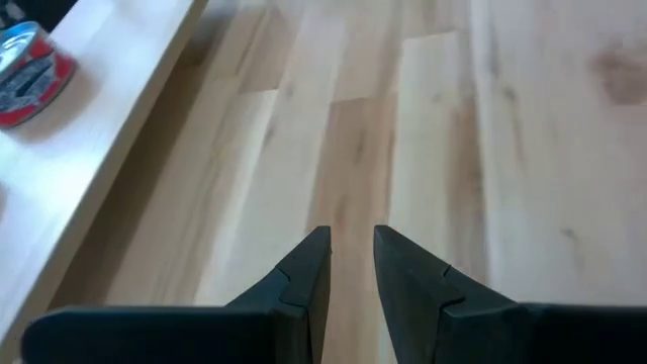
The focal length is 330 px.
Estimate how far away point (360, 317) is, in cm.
14.3
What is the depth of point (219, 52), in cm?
29.5
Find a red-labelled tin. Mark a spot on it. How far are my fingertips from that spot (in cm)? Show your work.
Where the fingertips would meet: at (355, 242), depth: about 11.0 cm
Red-labelled tin: at (36, 67), depth: about 24.4 cm
Forward = object depth - fingertip depth = 24.4 - 11.0 = 13.4 cm
Right of the fingertips: about -22.7 cm
Down from the fingertips: about -10.8 cm
Total distance = sqrt(forward^2 + right^2 + down^2) = sqrt(13.4^2 + (-22.7)^2 + (-10.8)^2) = 28.5 cm
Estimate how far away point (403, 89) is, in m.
0.201
